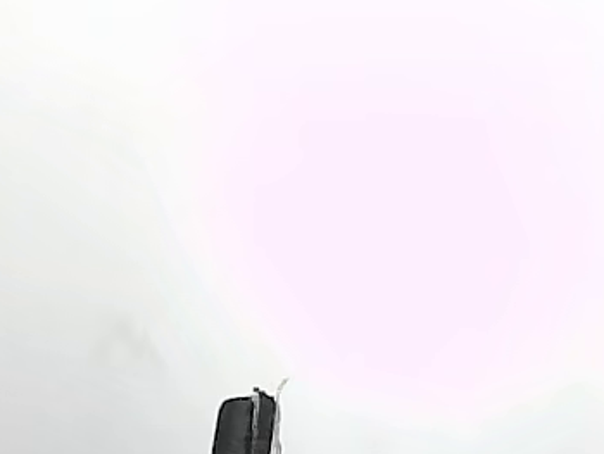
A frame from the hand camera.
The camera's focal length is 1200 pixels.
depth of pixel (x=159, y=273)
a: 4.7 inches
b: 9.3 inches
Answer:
b
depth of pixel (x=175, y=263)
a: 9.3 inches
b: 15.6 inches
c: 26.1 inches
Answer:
a
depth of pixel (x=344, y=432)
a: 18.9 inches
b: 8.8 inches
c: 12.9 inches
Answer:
b
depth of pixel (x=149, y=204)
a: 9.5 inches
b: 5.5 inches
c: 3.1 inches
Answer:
a
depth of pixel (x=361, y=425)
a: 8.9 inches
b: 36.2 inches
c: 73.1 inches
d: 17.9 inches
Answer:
a
